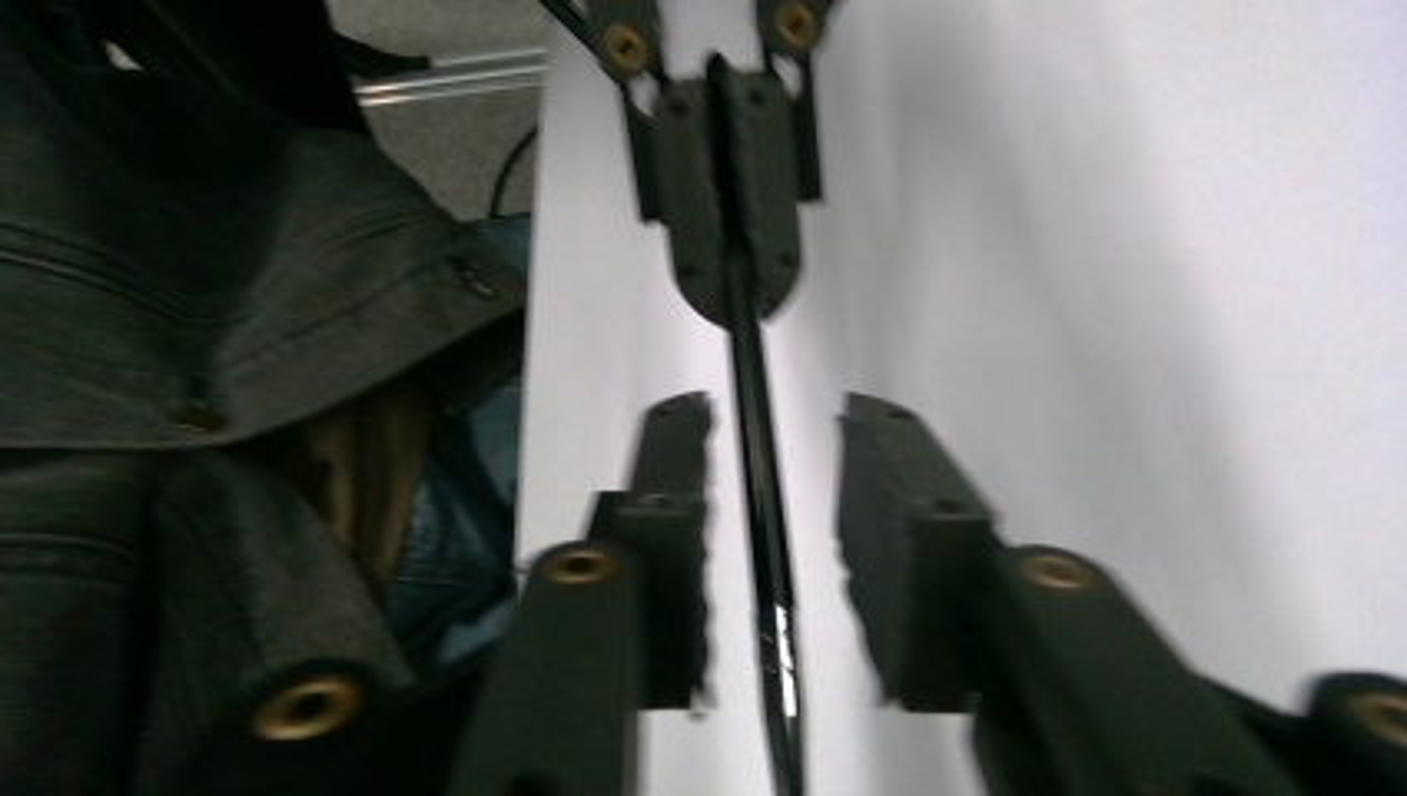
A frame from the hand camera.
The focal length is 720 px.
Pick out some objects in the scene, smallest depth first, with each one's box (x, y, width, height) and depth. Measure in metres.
- dark gray jacket: [0, 3, 524, 793], 0.257 m
- blue jeans: [388, 216, 143, 457], 0.295 m

